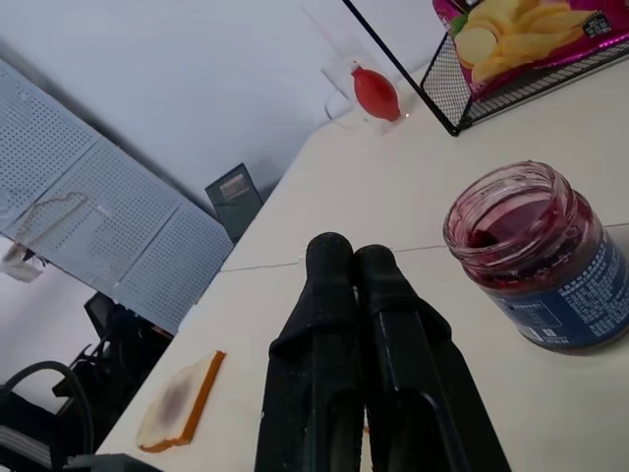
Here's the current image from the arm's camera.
In terms of distance from the camera, does the surface at (x=195, y=382) exceed the surface at (x=533, y=289)? Yes.
Distance between the surface at (x=195, y=382) and the surface at (x=583, y=205) please
Roughly is fine. About 435 millimetres.
How far from the camera would you say the surface at (x=152, y=457) is? Roughly is fine. About 444 millimetres.
For the surface at (x=583, y=205) and the surface at (x=54, y=194), whose distance to the camera is larger? The surface at (x=54, y=194).
Find the depth of the surface at (x=524, y=417). Roughly is fine. About 179 millimetres.
How far from the camera would you say the surface at (x=314, y=91) is? Roughly is fine. About 812 millimetres.
What is the Euclidean distance between the surface at (x=533, y=289) and the surface at (x=314, y=91)? Roughly is fine. About 736 millimetres.
